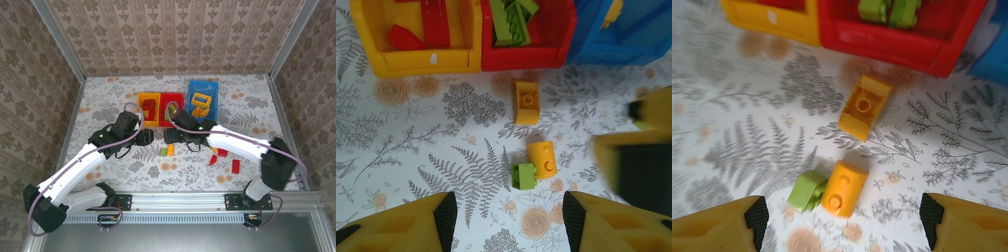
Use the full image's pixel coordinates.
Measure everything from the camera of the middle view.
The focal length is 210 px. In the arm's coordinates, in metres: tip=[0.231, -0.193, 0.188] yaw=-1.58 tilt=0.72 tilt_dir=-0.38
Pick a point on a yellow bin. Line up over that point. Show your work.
Yellow bin: at (420, 63)
Spot straight below the gripper: (467, 181)
Gap right in the image: about -0.061 m
Gap up in the image: about 0.132 m
Image right, in the arm's axes = (cos(yaw), sin(yaw)) = (cos(-1.58), sin(-1.58)) = (-0.009, -1.000)
Image up, in the arm's axes = (-sin(yaw), cos(yaw)) = (1.000, -0.009)
Move = gap right * image right + gap up * image up = -0.061 * (-0.009, -1.000) + 0.132 * (1.000, -0.009) = (0.133, 0.060) m
Goal = tip + move = (0.231, -0.193) + (0.133, 0.060) = (0.364, -0.133) m
Distance to move = sqrt(0.133^2 + 0.060^2) = 0.146 m
Lined up before the move (within 0.02 m)? 0.146 >= 0.02, so no
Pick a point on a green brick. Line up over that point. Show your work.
Green brick: at (523, 176)
Spot straight below the gripper: (467, 181)
Gap right in the image: about 0.063 m
Gap up in the image: about 0.007 m
Image right, in the arm's axes = (cos(yaw), sin(yaw)) = (cos(-1.58), sin(-1.58)) = (-0.009, -1.000)
Image up, in the arm's axes = (-sin(yaw), cos(yaw)) = (1.000, -0.009)
Move = gap right * image right + gap up * image up = 0.063 * (-0.009, -1.000) + 0.007 * (1.000, -0.009) = (0.006, -0.063) m
Goal = tip + move = (0.231, -0.193) + (0.006, -0.063) = (0.237, -0.256) m
Distance to move = sqrt(0.006^2 + (-0.063)^2) = 0.063 m
Lined up before the move (within 0.02 m)? 0.063 >= 0.02, so no
